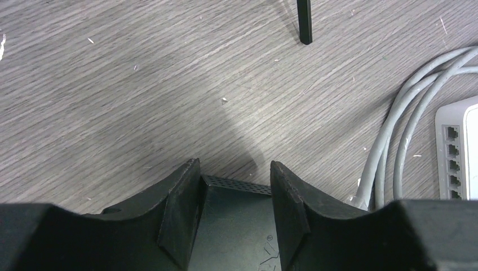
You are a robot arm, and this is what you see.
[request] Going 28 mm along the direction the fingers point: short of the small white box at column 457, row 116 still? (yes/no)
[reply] yes
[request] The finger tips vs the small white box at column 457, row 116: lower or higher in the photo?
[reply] lower
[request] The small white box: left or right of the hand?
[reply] right
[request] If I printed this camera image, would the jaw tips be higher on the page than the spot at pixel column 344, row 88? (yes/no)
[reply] no
